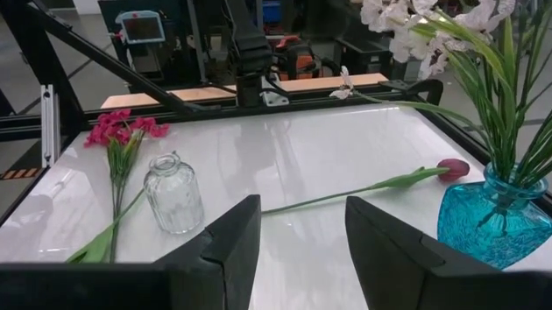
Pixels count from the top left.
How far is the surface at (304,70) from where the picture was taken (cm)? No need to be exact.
Close to 203 cm.
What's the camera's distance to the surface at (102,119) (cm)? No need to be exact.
Close to 53 cm.
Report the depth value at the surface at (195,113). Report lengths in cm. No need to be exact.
59 cm, roughly.
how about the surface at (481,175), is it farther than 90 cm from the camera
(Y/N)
N.
